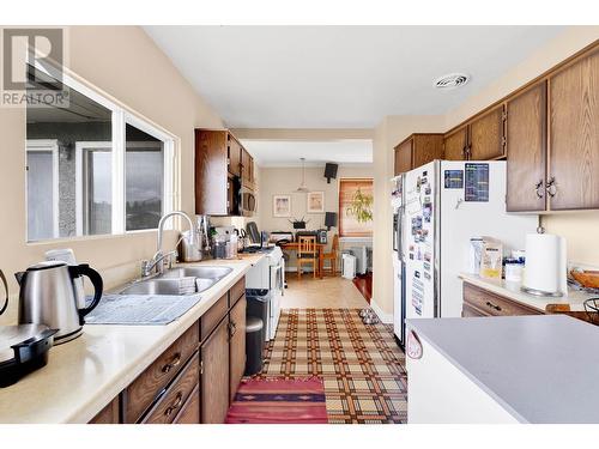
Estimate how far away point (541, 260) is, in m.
1.591
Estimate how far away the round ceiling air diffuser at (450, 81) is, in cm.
262.6
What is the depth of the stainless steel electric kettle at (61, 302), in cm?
85.4
